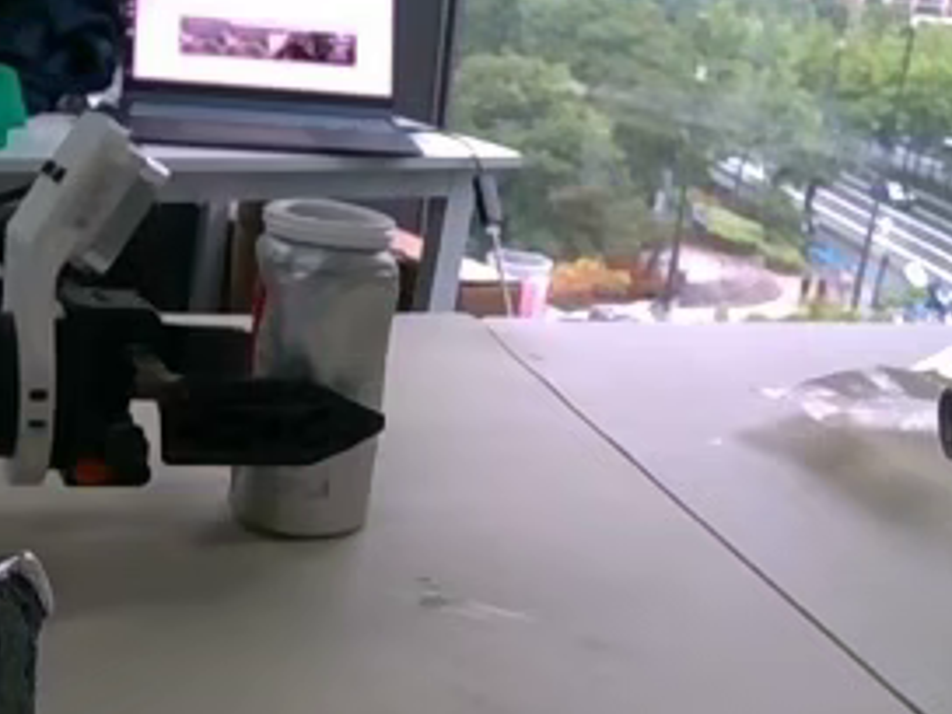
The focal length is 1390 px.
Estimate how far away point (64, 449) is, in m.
0.425
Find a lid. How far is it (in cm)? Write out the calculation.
Pixel: (309, 222)
Edge pixels: (263, 216), (392, 232)
Apparent span = √((392 - 263)² + (232 - 216)²) = 130 px
Real span ≈ 4.5 cm
Distance from the camera = focal length · real span / apparent span = 1390 · 4.5 / 130 = 48.1 cm
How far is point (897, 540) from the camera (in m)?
0.530
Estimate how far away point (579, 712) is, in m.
0.386
